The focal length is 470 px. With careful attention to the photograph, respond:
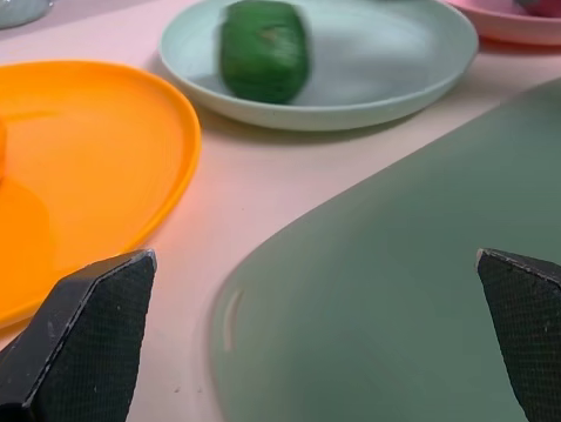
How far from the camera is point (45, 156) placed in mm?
245

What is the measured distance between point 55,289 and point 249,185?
0.154 m

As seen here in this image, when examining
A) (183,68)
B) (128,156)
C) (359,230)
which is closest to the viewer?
(359,230)

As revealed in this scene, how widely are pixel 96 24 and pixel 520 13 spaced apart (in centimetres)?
33.8

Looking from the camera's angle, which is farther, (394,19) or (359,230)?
(394,19)

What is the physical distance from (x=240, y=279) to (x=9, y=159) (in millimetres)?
154

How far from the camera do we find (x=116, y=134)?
0.255 m

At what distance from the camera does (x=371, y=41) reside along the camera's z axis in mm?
328

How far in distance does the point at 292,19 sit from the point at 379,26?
0.113 m

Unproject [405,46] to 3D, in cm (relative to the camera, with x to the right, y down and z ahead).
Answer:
(8.5, -11.2, 31.8)

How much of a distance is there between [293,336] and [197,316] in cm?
3.6

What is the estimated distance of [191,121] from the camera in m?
0.237

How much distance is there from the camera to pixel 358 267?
0.588ft

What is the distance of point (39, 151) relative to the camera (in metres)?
0.249

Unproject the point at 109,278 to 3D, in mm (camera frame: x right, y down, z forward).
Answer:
(-29, 12, 79)

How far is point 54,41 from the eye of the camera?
1.211 feet

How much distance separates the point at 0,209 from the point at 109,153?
0.193ft

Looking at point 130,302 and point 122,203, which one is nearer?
point 130,302

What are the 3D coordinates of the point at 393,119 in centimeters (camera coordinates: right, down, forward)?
(6.2, -5.0, 25.5)

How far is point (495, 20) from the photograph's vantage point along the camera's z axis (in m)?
0.312

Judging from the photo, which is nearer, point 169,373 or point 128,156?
point 169,373

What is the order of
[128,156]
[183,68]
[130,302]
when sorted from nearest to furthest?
[130,302]
[128,156]
[183,68]

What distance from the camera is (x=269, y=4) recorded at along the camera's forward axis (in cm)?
26.2
